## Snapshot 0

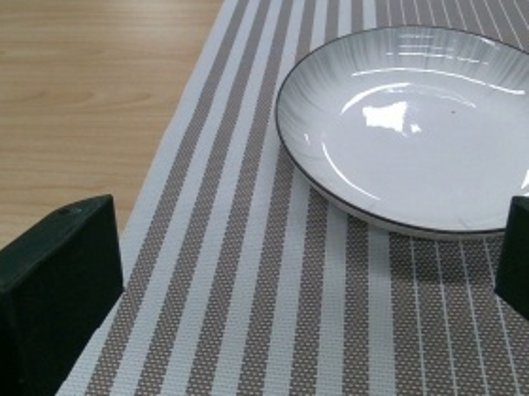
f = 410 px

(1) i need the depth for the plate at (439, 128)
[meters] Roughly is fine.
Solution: 0.26
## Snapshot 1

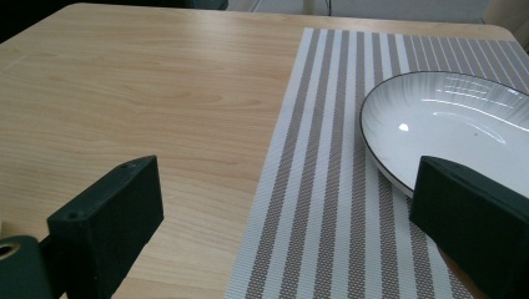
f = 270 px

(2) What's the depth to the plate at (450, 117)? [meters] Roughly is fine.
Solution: 0.28
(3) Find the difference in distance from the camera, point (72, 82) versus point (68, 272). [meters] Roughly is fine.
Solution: 0.31
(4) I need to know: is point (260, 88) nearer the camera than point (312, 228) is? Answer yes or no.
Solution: No.
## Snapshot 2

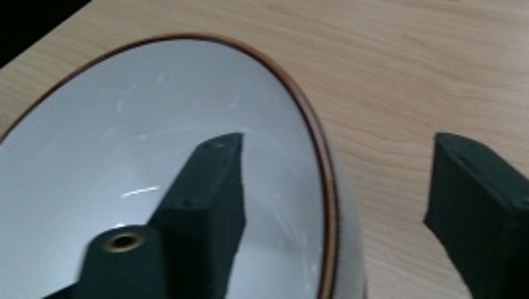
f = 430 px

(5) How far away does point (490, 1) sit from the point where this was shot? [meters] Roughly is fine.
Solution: 0.32
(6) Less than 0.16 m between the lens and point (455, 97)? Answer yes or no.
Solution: No.
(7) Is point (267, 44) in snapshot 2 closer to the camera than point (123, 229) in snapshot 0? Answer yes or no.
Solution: No.
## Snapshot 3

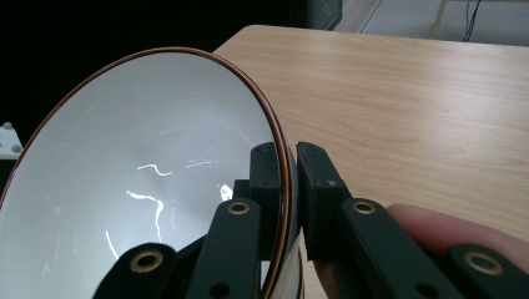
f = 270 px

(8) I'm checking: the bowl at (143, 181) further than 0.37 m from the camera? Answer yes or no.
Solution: No.
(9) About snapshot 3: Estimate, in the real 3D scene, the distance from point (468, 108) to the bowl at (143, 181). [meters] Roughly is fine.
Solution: 0.36
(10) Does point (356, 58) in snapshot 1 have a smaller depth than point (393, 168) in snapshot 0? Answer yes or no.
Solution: No.
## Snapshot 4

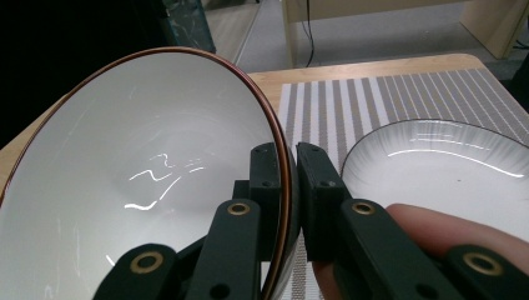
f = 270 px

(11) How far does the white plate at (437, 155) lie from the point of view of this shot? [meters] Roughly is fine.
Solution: 0.29
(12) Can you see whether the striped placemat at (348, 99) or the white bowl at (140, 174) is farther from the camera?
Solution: striped placemat
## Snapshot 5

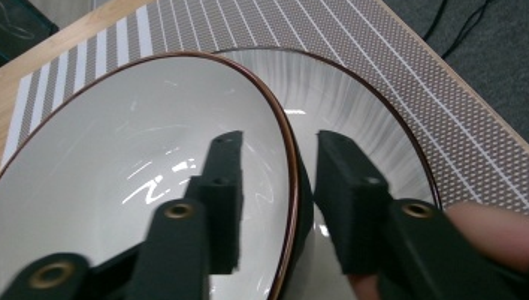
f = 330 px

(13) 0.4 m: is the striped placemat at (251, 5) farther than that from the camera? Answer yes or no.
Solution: No.
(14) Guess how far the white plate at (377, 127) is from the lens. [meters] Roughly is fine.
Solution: 0.13
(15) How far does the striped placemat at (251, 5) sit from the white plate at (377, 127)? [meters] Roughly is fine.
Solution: 0.16
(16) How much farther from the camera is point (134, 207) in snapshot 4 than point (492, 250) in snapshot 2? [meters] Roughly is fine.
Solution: 0.10
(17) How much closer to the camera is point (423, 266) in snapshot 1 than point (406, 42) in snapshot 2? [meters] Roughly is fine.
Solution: 0.11
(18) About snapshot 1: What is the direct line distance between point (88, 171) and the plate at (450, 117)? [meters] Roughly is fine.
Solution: 0.37
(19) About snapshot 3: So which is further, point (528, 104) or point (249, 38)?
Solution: point (249, 38)
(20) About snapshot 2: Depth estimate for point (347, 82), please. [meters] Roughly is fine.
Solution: 0.28
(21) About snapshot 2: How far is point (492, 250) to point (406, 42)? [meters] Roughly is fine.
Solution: 0.26
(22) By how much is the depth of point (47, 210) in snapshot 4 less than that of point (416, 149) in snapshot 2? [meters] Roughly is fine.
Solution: 0.09
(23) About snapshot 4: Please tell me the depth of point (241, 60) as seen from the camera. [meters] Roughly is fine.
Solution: 2.08
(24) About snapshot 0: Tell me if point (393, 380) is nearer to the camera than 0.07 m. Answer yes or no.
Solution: No.
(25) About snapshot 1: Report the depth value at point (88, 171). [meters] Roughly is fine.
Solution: 0.27
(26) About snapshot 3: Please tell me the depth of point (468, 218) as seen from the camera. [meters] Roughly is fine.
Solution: 0.23
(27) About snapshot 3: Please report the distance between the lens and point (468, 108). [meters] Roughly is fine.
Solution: 0.32
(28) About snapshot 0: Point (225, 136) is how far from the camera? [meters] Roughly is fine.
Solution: 0.28
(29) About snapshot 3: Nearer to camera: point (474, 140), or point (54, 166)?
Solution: point (54, 166)
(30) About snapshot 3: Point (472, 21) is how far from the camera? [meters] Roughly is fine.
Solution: 1.26
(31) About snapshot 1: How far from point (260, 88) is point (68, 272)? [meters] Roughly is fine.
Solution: 0.30
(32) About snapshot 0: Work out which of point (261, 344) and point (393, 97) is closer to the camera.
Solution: point (261, 344)
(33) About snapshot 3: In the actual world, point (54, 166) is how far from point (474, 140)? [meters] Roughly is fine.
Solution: 0.38
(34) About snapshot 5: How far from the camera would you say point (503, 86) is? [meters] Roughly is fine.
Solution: 0.82
